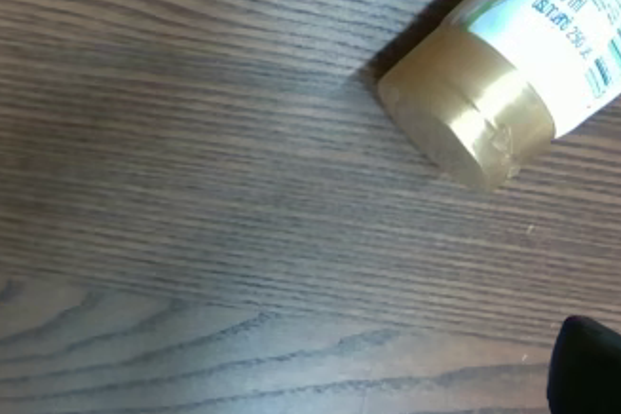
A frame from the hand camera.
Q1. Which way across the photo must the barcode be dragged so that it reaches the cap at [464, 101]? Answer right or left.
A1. left

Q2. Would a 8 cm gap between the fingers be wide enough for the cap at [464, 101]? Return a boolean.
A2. True

